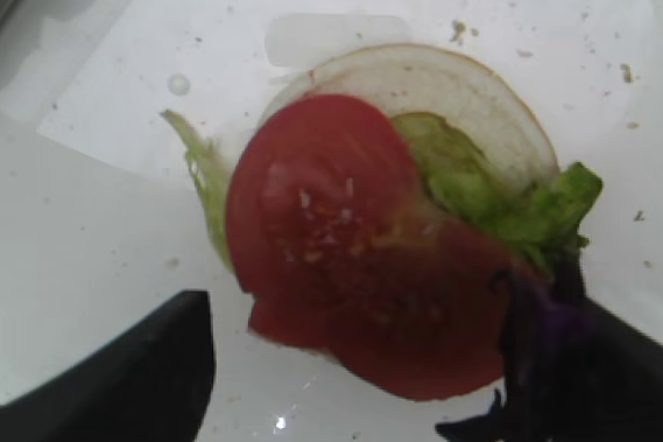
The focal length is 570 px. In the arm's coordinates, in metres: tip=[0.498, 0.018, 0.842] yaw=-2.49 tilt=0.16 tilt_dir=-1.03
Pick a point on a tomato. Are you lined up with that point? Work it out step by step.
Tomato: pixel (360, 273)
Spot straight below the gripper: (375, 294)
Error right in the picture: about -0.004 m
Error up in the picture: about 0.006 m
Picture right, in the arm's axes = (cos(yaw), sin(yaw)) = (cos(-2.49), sin(-2.49)) = (-0.795, -0.606)
Picture up, in the arm's axes = (-sin(yaw), cos(yaw)) = (0.606, -0.795)
Move = error right * picture right + error up * picture up = -0.004 * (-0.795, -0.606) + 0.006 * (0.606, -0.795) = (0.007, -0.002) m
Target = tip + move = (0.498, 0.018) + (0.007, -0.002) = (0.505, 0.016) m
Length of the move = sqrt(0.007^2 + (-0.002)^2) = 0.007 m
Lined up (within 0.02 m)? 0.007 < 0.02, so yes
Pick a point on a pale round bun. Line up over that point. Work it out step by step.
Pale round bun: pixel (401, 78)
Spot straight below the gripper: (375, 294)
Error right in the picture: about 0.007 m
Error up in the picture: about 0.052 m
Picture right, in the arm's axes = (cos(yaw), sin(yaw)) = (cos(-2.49), sin(-2.49)) = (-0.795, -0.606)
Picture up, in the arm's axes = (-sin(yaw), cos(yaw)) = (0.606, -0.795)
Move = error right * picture right + error up * picture up = 0.007 * (-0.795, -0.606) + 0.052 * (0.606, -0.795) = (0.026, -0.046) m
Target = tip + move = (0.498, 0.018) + (0.026, -0.046) = (0.524, -0.028) m
Length of the move = sqrt(0.026^2 + (-0.046)^2) = 0.053 m
Lined up to begin with (within 0.02 m)? 0.053 >= 0.02, so no
